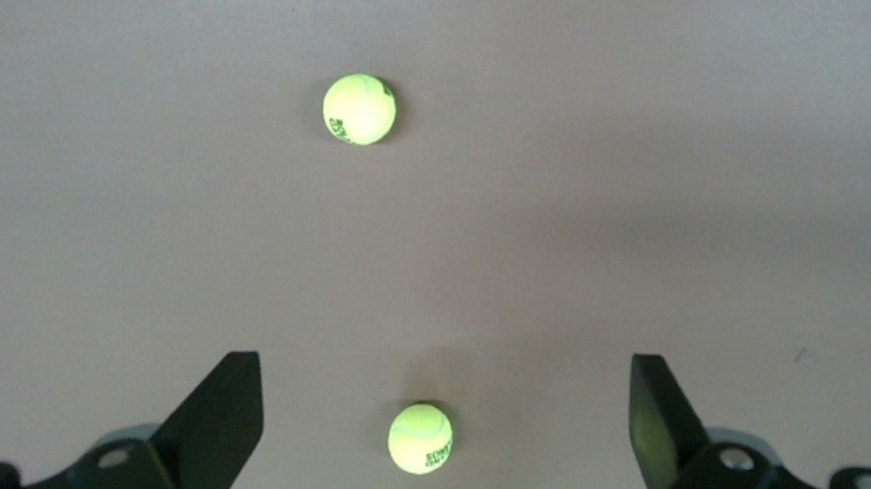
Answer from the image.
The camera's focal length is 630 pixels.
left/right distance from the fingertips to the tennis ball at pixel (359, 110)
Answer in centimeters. 10.6 centimeters to the left to line up with the tennis ball at pixel (359, 110).
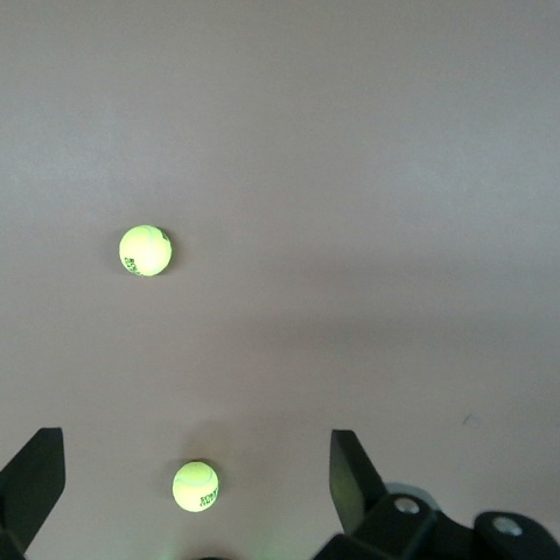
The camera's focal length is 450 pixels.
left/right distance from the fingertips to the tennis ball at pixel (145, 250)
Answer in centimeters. 9.3 centimeters to the left to line up with the tennis ball at pixel (145, 250).
